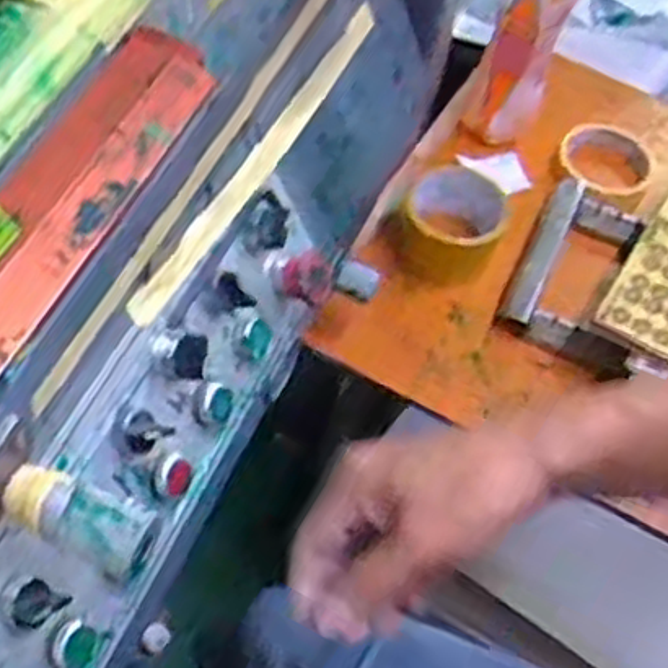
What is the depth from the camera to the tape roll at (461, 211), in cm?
88.2
